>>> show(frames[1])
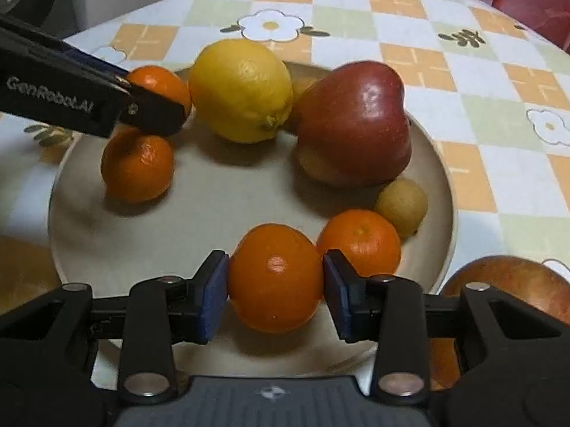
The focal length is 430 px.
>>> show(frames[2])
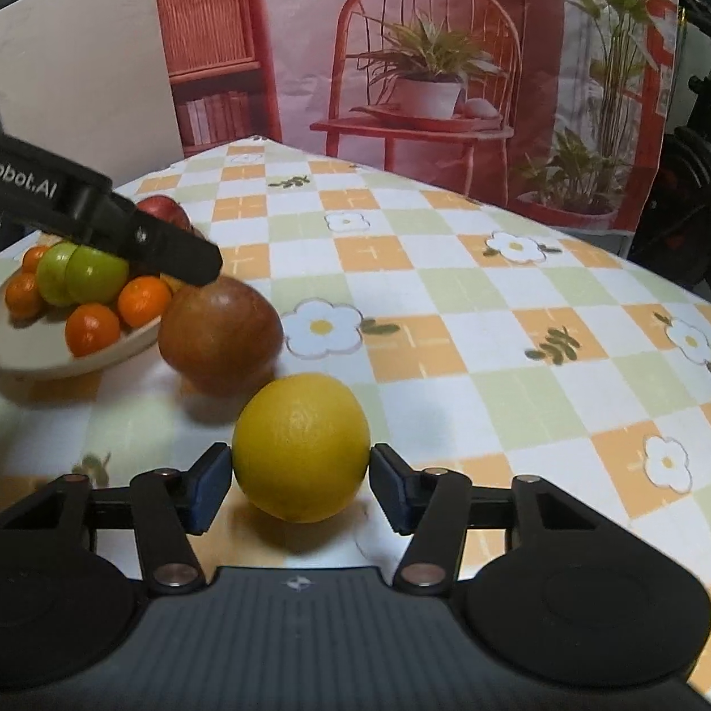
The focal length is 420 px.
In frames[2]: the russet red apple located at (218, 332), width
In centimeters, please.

5.9cm

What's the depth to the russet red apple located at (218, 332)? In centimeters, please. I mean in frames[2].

19.3cm

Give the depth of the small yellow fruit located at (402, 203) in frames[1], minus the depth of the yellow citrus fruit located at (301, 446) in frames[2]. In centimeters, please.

6.6cm

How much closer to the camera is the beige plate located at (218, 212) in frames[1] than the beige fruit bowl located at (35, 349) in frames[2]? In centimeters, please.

5.2cm

